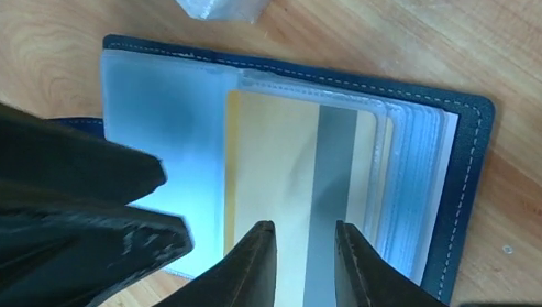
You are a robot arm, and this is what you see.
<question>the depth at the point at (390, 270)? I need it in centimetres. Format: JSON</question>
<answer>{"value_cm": 9.7}</answer>
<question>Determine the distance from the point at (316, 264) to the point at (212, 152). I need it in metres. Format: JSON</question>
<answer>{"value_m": 0.058}</answer>
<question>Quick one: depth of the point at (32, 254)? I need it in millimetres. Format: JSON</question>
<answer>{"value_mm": 127}</answer>
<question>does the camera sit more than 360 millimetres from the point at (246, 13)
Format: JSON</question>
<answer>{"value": false}</answer>
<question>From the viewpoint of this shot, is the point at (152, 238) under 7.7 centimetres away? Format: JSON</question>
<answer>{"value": false}</answer>
